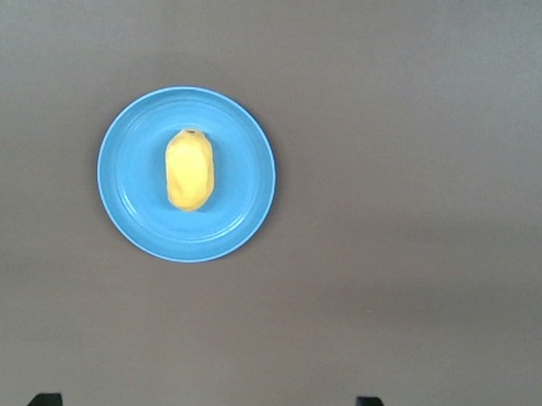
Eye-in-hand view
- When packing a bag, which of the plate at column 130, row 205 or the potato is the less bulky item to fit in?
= the potato
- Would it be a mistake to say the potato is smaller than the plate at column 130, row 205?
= no
